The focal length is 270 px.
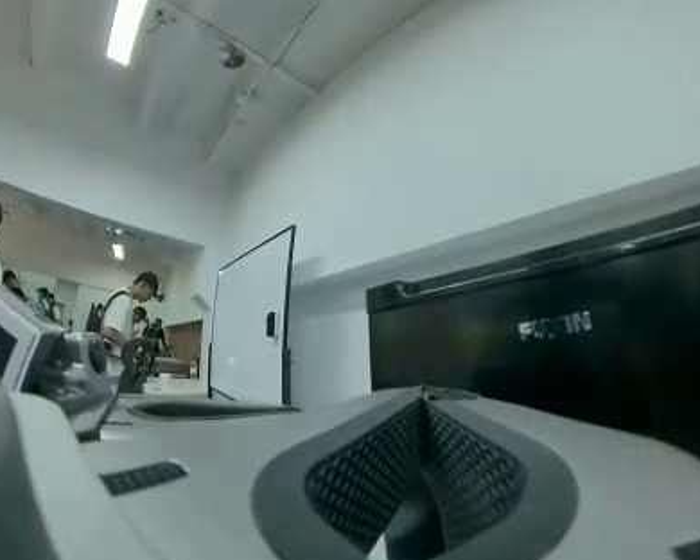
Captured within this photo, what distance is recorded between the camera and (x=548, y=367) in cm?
14.7

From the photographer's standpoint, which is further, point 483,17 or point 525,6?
point 483,17

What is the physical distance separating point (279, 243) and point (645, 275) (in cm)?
138.2

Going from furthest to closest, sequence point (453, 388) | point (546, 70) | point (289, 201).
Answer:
point (289, 201), point (546, 70), point (453, 388)

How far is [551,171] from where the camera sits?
555 millimetres

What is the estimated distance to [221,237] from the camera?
2.980m

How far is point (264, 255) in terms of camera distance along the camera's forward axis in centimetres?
147.0

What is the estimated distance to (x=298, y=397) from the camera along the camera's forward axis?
1577 mm

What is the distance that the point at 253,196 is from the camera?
2.365 meters

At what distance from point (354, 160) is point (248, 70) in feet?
5.166

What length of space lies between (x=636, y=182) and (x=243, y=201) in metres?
2.865

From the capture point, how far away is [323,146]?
5.094ft

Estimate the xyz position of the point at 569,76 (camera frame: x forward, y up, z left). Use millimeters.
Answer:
(508, 630, -639)

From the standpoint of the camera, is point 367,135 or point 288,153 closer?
point 367,135

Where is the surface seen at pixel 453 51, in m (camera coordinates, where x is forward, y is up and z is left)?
(0.892, 1.017, -0.401)

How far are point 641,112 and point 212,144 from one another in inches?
135.54

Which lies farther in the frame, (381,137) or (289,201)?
(289,201)

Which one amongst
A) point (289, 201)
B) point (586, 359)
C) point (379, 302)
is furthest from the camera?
point (289, 201)

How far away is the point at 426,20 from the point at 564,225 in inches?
55.74

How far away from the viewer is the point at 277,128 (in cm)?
233.0

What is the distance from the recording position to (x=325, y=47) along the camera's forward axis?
1.513 meters

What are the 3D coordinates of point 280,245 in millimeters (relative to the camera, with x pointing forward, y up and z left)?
(1344, 166, 339)

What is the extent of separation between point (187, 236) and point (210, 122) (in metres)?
1.173
